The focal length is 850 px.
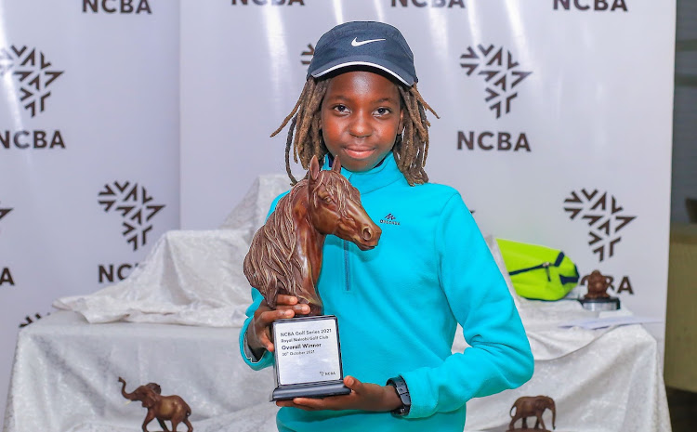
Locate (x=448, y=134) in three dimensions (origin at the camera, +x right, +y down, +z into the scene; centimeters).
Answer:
(45, -37, 383)

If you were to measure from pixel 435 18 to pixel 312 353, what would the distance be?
9.65 ft

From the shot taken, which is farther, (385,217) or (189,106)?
(189,106)

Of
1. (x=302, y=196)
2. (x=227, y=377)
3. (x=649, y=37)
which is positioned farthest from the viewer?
(x=649, y=37)

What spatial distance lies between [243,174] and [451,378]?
9.29 ft

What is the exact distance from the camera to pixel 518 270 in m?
3.49

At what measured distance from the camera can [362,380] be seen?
3.86ft

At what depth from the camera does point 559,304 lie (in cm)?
340

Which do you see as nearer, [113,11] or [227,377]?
[227,377]

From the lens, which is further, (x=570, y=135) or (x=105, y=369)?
(x=570, y=135)

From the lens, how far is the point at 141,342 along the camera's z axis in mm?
2840

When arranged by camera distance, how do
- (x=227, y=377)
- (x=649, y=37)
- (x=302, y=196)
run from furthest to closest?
(x=649, y=37), (x=227, y=377), (x=302, y=196)

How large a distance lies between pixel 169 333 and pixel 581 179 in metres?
2.00

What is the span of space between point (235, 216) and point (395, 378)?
97.3 inches

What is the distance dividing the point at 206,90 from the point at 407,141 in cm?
265

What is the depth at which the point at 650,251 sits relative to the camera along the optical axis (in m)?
3.81

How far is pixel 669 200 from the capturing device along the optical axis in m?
3.80

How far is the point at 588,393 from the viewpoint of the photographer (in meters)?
2.91

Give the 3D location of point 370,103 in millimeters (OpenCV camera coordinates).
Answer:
(30, -156, 1171)

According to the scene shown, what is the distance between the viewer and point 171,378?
9.34 feet

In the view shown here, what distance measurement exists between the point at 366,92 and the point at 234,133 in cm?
272

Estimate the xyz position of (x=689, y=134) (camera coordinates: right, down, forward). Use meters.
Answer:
(1.75, -0.42, 4.35)

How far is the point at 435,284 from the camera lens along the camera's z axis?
1174 millimetres
